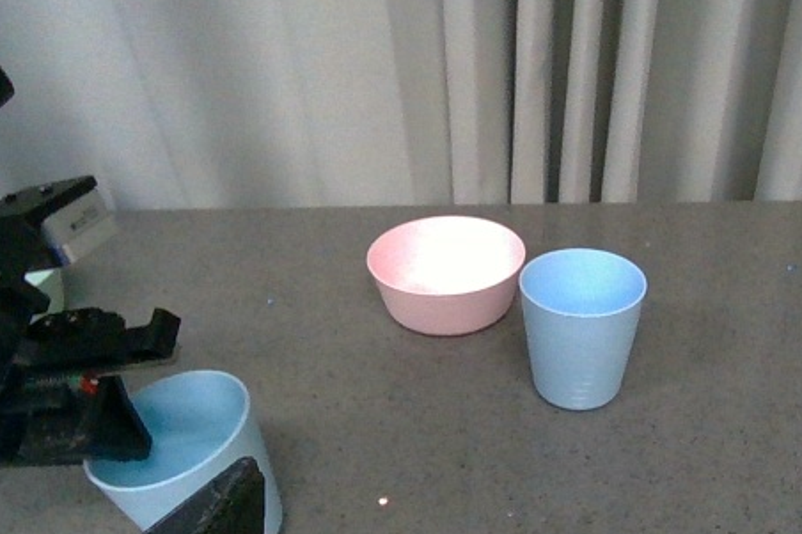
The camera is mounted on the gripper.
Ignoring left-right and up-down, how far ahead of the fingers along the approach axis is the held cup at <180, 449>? 200 mm
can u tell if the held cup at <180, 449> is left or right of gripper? left
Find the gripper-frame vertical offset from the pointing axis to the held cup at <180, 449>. down by 169 mm
